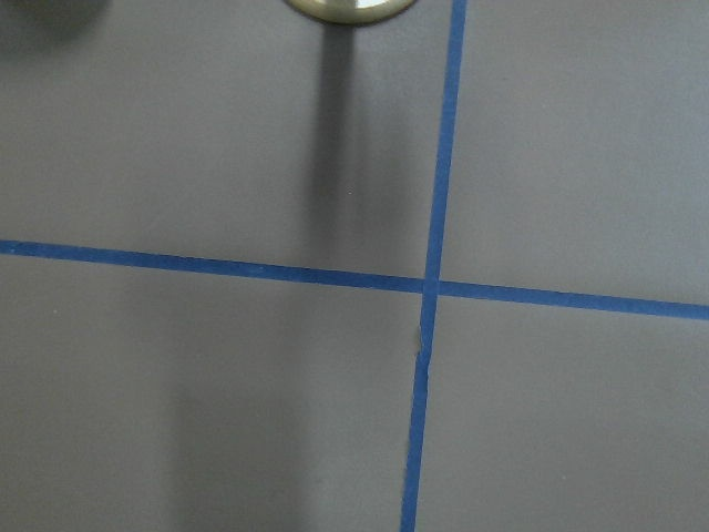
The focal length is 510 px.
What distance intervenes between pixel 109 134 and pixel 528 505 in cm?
38.6

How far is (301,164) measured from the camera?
35.3 centimetres

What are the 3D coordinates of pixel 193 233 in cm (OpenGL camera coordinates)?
(-11.2, 2.1, -35.2)

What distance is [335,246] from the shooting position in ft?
1.158

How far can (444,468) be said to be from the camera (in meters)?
0.352

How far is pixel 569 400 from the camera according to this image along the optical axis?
35.4 centimetres

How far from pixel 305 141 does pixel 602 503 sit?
324mm

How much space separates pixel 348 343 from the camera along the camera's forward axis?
0.352 m

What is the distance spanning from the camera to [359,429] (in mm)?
352

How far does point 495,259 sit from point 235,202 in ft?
0.603

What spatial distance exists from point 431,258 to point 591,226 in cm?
11.3

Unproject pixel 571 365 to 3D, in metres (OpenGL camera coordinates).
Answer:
(0.149, -0.070, -0.354)

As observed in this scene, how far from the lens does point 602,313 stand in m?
0.355

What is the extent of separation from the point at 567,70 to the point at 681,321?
192 millimetres

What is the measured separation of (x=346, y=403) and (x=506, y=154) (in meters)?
0.205

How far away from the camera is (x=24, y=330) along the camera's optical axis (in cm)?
34.9

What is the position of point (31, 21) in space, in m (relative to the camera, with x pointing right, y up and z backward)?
(-0.224, 0.168, -0.352)

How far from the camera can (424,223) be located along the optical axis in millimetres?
354
